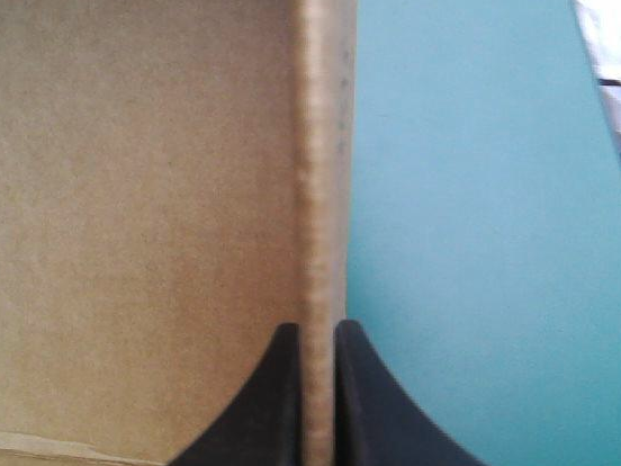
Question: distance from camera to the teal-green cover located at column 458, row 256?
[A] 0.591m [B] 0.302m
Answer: B

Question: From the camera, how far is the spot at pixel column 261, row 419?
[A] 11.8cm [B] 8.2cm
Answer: B

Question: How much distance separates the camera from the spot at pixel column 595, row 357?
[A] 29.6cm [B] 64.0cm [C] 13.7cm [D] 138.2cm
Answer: A

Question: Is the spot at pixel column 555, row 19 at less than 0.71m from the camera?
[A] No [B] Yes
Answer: B

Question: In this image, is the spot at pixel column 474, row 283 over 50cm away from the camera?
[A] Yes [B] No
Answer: B

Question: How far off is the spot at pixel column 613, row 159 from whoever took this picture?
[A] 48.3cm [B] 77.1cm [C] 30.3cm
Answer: C

